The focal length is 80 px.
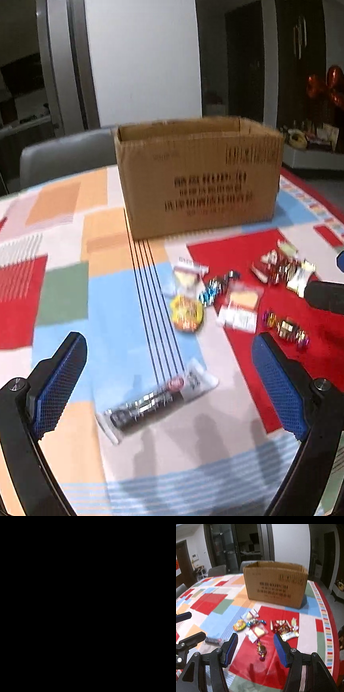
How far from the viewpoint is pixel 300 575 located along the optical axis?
0.678ft

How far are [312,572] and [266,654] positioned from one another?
3.57 m

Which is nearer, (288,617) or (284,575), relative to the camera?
(284,575)

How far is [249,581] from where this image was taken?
0.30 m

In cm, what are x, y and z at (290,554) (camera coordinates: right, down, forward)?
(49.6, -86.9, 100.0)

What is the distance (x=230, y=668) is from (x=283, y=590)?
0.981 feet

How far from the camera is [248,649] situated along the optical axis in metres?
0.20

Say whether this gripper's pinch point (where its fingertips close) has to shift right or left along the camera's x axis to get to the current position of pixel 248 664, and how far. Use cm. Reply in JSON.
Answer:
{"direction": "left", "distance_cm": 2.2}

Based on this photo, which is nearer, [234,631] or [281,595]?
[234,631]

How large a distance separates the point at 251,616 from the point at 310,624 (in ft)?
0.71

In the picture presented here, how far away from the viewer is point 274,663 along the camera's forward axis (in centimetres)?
16.4

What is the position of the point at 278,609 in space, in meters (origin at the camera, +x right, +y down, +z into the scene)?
(0.074, 0.004, 0.310)

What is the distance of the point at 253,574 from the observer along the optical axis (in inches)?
10.66

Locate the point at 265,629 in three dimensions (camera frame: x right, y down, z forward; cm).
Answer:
(1.7, 6.6, 23.7)

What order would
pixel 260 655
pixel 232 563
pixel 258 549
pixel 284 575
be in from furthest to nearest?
pixel 258 549, pixel 232 563, pixel 284 575, pixel 260 655

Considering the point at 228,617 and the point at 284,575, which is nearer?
the point at 284,575

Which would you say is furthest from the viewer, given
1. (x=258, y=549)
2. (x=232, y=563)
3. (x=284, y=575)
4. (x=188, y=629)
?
(x=258, y=549)

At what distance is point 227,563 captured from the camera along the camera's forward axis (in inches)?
62.14

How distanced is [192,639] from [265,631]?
0.639 ft

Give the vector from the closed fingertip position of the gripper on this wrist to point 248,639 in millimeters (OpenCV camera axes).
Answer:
(-29, 50, 96)

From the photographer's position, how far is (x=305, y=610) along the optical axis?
29.5 cm

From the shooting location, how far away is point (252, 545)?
9.514 ft

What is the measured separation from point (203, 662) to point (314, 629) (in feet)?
1.00

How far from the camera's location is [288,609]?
0.30m

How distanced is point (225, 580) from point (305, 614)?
647 millimetres

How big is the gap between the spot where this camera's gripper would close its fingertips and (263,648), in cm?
8.5

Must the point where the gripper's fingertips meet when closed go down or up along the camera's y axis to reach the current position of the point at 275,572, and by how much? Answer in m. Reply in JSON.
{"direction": "up", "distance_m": 0.159}
